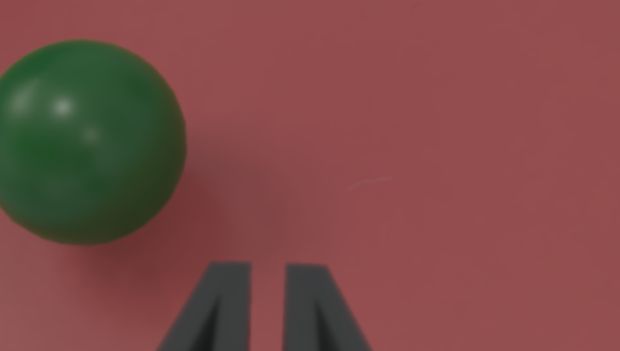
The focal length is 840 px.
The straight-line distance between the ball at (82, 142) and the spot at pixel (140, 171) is 0.5 inches.
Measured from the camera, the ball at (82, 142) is 5.9 inches away.
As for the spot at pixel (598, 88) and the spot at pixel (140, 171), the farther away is the spot at pixel (598, 88).
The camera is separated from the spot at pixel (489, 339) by 6.2 inches.
